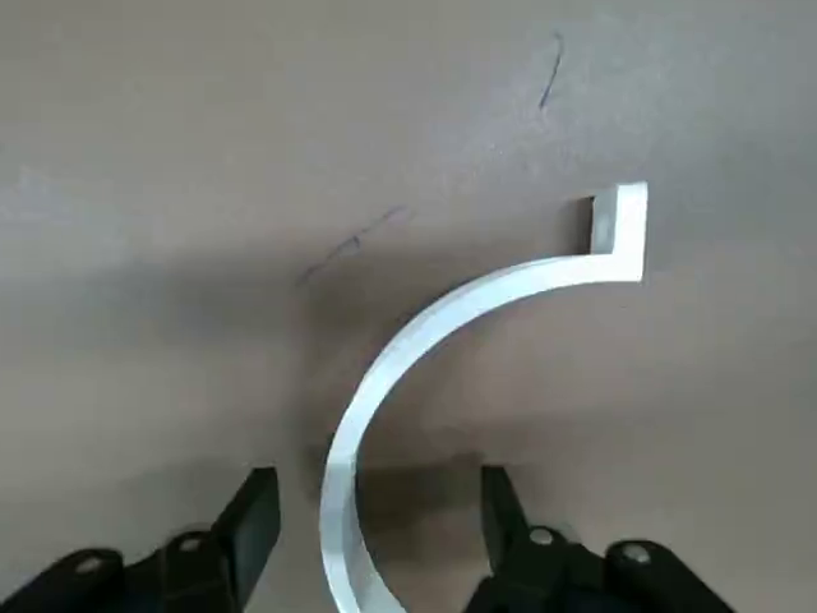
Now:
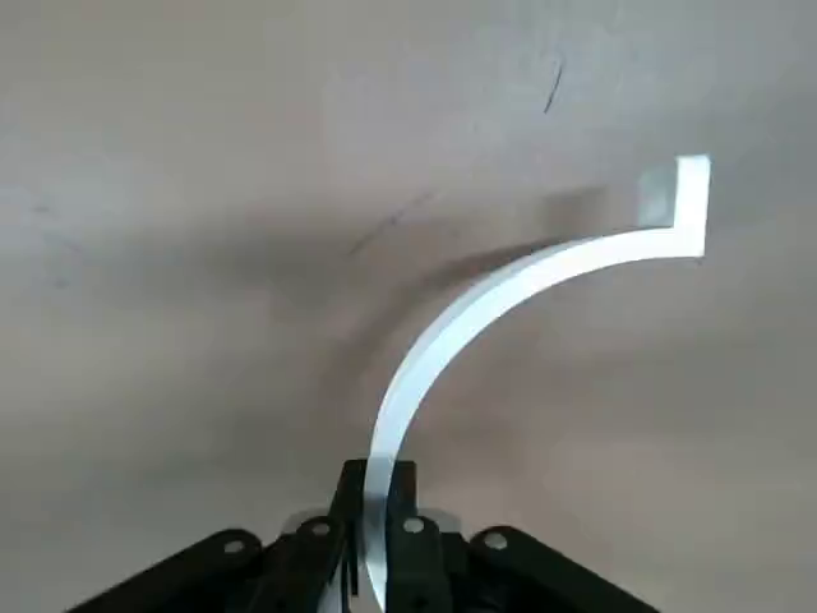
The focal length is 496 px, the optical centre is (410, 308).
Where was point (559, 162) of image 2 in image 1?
[560, 172]
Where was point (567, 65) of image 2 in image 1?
[567, 54]
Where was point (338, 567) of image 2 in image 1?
on the gripper
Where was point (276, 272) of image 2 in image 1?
[212, 306]
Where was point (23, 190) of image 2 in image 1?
out of view
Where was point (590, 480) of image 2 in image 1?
hidden
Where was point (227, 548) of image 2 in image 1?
on the gripper
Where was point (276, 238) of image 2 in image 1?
[212, 263]
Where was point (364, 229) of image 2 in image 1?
[319, 253]
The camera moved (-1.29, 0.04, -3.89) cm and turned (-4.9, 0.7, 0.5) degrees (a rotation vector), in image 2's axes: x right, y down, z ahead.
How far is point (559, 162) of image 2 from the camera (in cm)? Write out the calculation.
Same point in image 1: (560, 172)
Lens distortion: small
With the camera's turn undone = (560, 172) rotated by (4.9, -0.7, -0.5) degrees = (556, 124)
Parallax in y = 124 - 162 = -38 px
Pixels from centre = 124 - 308 = -184 px
Depth = (focal length * move down - pixels from centre * move ahead) / parallax = (496 * 0.04 - (-184) * (-3.89)) / (-38) = (19.84 - 715.76) / (-38) = -695.92 / (-38) = 18.3 cm
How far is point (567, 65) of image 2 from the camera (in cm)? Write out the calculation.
Same point in image 1: (567, 54)
Lens distortion: small
With the camera's turn undone = (567, 54) rotated by (4.9, -0.7, -0.5) degrees = (565, -2)
Parallax in y = -2 - 65 = -67 px
Pixels from centre = -2 - 308 = -310 px
Depth = (focal length * move down - pixels from centre * move ahead) / parallax = (496 * 0.04 - (-310) * (-3.89)) / (-67) = (19.84 - 1205.9) / (-67) = -1186.06 / (-67) = 17.7 cm
